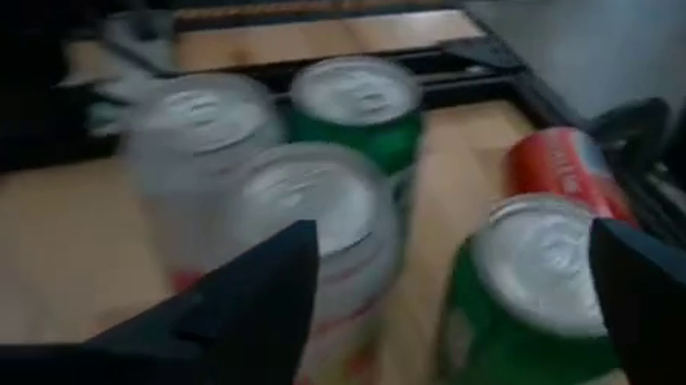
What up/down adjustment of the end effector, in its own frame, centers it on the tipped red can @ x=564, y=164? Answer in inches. 2.0 down
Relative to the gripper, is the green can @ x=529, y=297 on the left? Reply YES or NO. NO
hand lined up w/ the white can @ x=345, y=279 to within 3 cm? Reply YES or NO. NO
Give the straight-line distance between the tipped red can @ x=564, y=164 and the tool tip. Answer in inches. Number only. 7.9
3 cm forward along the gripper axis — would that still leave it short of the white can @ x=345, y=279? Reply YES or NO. YES
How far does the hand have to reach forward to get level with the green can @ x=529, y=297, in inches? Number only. 1.2
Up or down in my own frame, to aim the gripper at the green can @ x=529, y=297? down
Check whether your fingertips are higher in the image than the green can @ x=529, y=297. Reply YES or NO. YES
